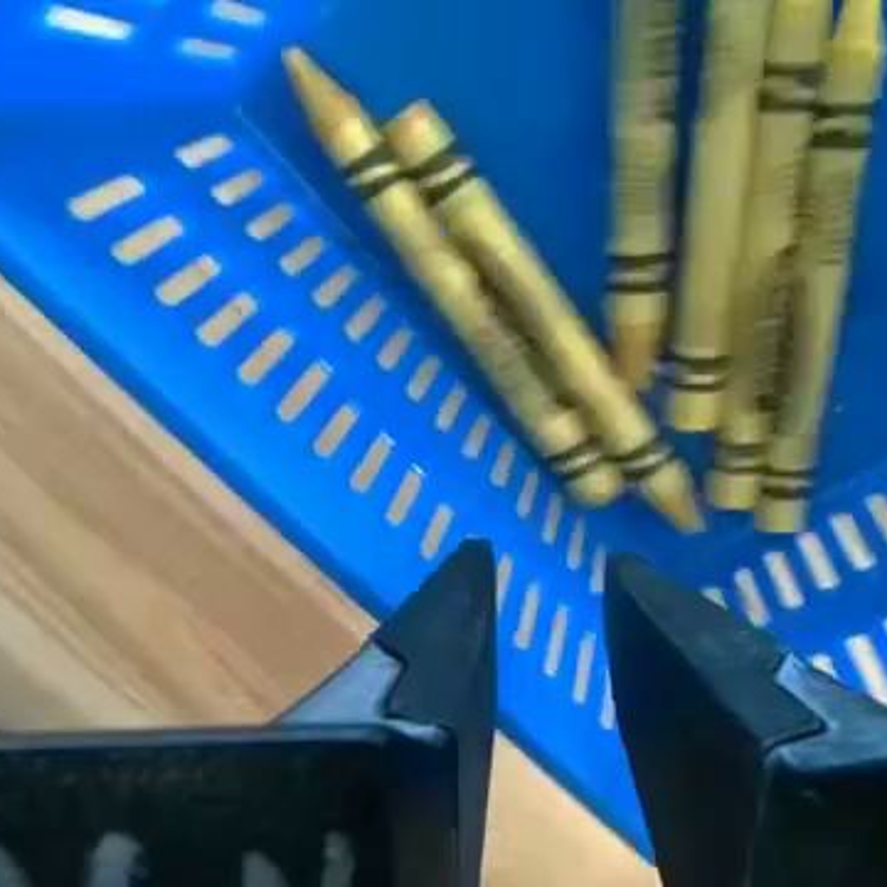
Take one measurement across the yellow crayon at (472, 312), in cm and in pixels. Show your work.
True span ≈ 9.7 cm
Opposite edges: (287, 51), (606, 502)
Apparent span = √((606 - 287)² + (502 - 51)²) = 552 px
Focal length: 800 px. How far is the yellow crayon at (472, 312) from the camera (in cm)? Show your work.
Distance = focal length · true span / apparent span = 800 · 9.7 / 552 = 14.1 cm
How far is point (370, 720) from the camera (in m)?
0.062
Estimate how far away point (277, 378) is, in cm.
11.4
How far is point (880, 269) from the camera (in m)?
0.138
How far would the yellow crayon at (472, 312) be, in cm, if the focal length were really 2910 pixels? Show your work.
Distance = focal length · true span / apparent span = 2910 · 9.7 / 552 = 51.1 cm
